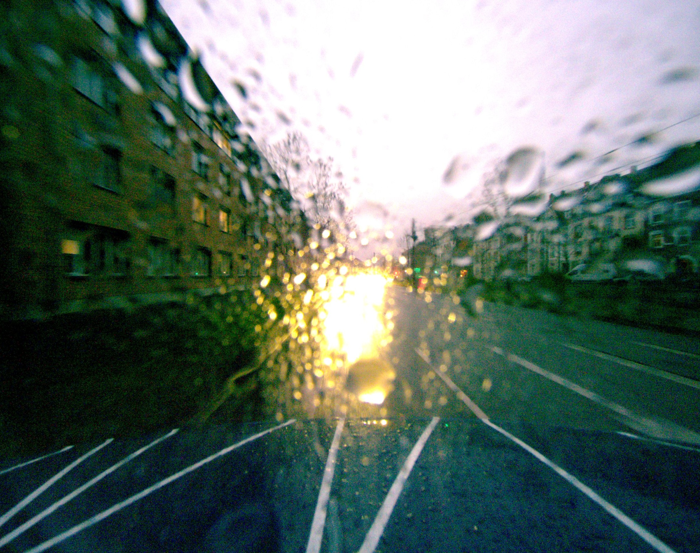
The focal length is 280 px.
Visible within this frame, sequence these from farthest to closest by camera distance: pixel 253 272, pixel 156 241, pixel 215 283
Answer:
1. pixel 253 272
2. pixel 215 283
3. pixel 156 241

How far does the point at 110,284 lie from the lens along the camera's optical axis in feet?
36.1

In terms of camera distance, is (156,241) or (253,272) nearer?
(156,241)

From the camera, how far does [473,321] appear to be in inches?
385

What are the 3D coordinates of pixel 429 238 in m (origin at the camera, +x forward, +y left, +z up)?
(27.78, -7.82, 3.70)

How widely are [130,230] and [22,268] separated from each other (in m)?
4.44

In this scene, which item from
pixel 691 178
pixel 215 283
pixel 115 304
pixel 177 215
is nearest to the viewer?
pixel 115 304

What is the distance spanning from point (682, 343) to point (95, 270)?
17883 millimetres

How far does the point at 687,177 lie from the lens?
113 ft

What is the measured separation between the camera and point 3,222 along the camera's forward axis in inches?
296

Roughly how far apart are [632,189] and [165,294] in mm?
60361

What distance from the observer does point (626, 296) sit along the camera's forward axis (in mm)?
17457

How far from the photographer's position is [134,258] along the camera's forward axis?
12.2 m

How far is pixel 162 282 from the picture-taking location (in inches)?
554

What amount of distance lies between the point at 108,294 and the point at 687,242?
55361 mm

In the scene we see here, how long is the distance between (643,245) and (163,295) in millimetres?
55919

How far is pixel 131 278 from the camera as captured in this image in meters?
12.1

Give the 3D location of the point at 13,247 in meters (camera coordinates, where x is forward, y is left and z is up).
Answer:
(7.72, 9.64, 0.83)

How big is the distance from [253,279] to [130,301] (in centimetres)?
1596

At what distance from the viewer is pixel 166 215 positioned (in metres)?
14.4

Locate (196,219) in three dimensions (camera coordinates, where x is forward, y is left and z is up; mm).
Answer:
(18356, 10259, 3760)

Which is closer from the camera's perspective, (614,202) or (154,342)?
(154,342)

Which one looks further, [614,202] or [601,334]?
[614,202]
